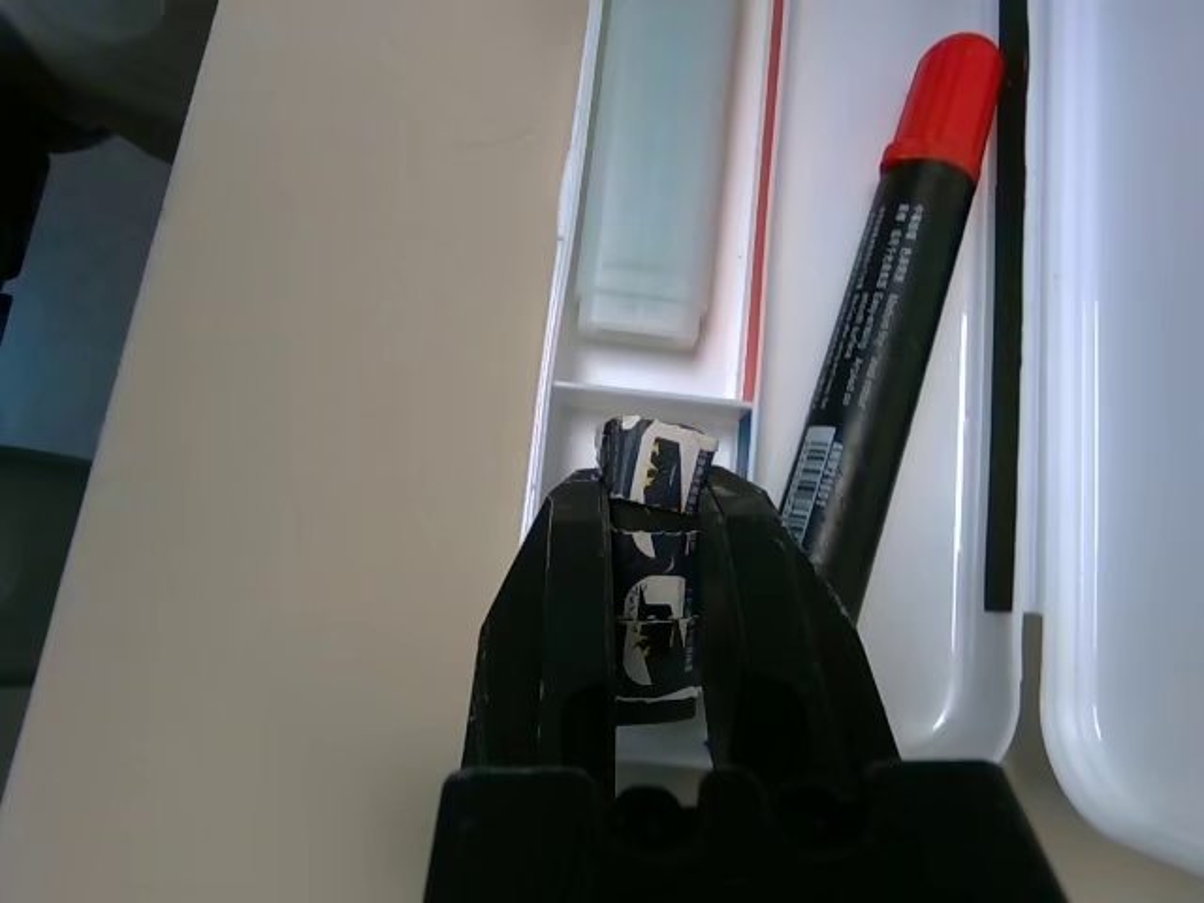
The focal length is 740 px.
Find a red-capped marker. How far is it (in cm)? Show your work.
Pixel: (871, 377)
Opposite edges: (844, 306), (936, 331)
Span in pixels = √((936 - 844)² + (331 - 306)²) = 95 px
Physical span ≈ 1.7 cm
Distance from the camera = focal length × physical span / span in pixels = 740 × 1.7 / 95 = 13.2 cm
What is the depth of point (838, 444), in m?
0.128
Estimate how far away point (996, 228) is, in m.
0.143
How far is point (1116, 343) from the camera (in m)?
0.124
